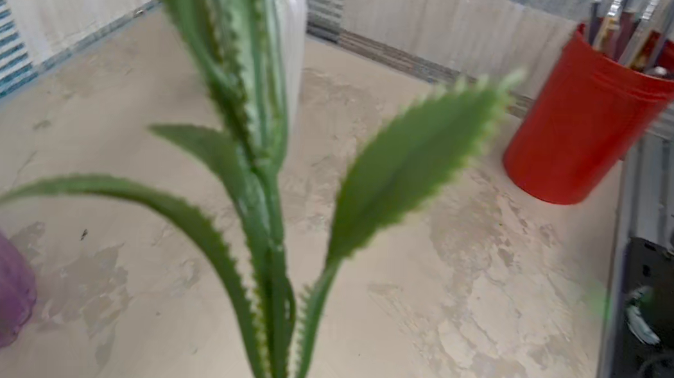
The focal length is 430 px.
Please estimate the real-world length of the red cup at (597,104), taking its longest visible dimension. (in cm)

14.9

